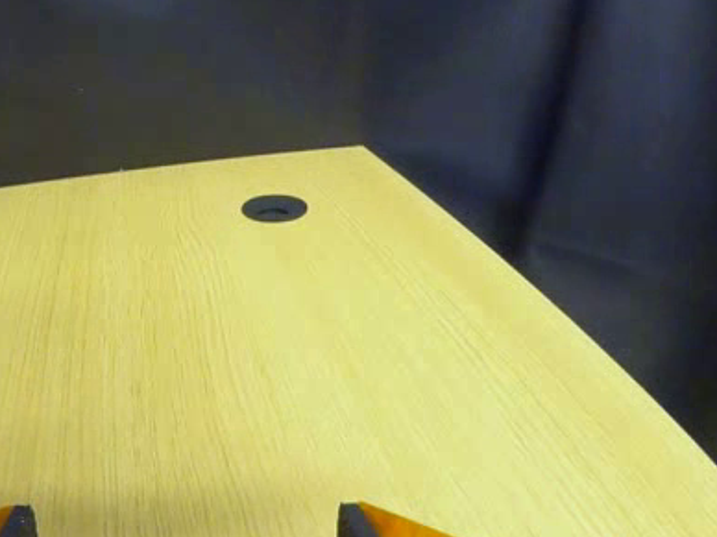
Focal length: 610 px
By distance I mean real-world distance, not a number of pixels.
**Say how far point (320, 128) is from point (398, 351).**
34.1 centimetres

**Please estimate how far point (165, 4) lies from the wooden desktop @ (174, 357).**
34.9 centimetres

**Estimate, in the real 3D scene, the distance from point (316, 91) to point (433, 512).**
45.6 centimetres

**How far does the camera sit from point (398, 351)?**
32.7 centimetres

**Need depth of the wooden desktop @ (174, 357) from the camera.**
30.6 centimetres

